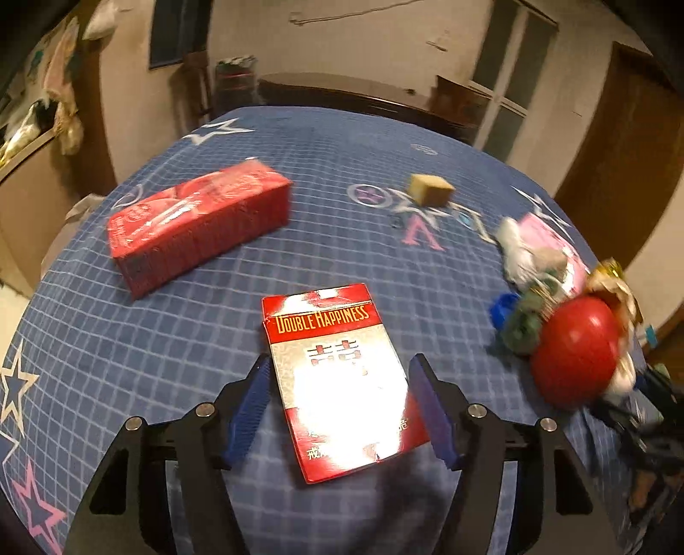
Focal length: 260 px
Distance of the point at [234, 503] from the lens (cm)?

8.3

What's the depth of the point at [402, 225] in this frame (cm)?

23.5

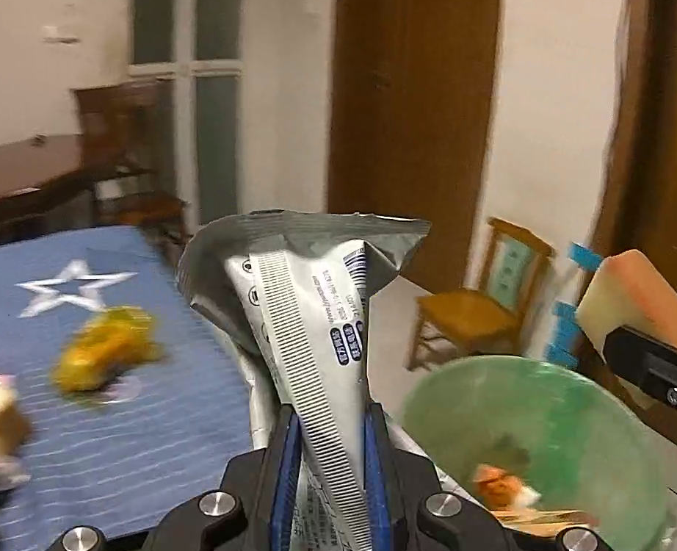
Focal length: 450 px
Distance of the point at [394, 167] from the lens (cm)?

198.4

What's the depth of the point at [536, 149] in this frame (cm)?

120.0

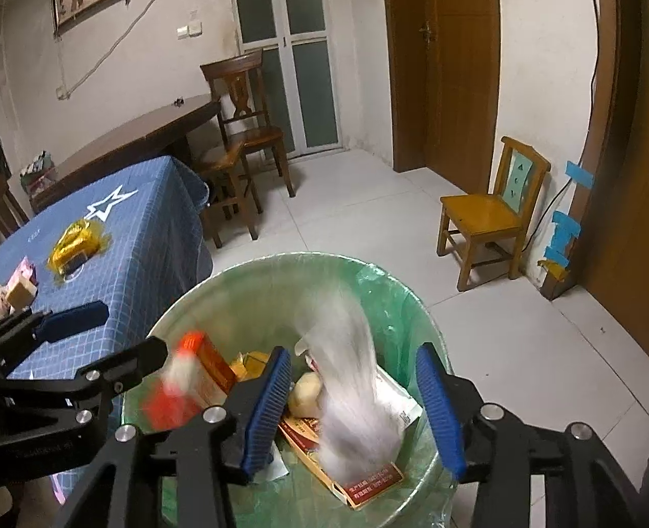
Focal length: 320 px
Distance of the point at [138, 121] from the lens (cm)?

143.8

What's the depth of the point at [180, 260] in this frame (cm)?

47.3

